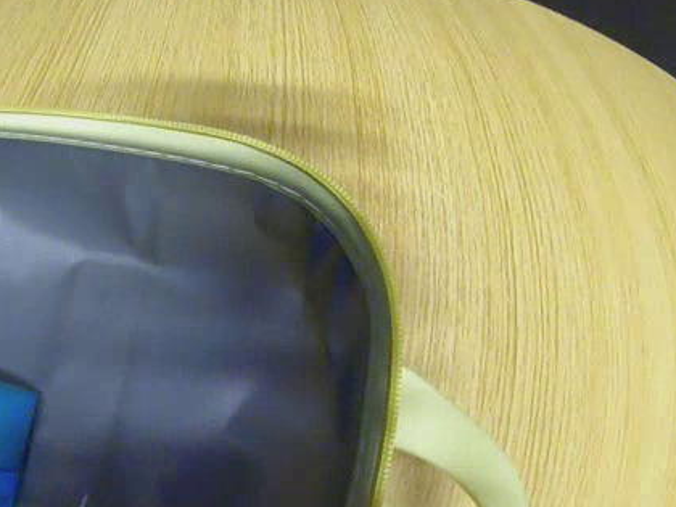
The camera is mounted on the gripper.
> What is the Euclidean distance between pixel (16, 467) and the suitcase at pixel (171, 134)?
About 15 cm.
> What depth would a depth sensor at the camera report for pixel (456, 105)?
About 29 cm.
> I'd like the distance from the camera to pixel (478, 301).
About 23 cm.
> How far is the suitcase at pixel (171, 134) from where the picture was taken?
About 16 cm.
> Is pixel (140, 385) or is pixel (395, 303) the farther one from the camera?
Pixel (140, 385).
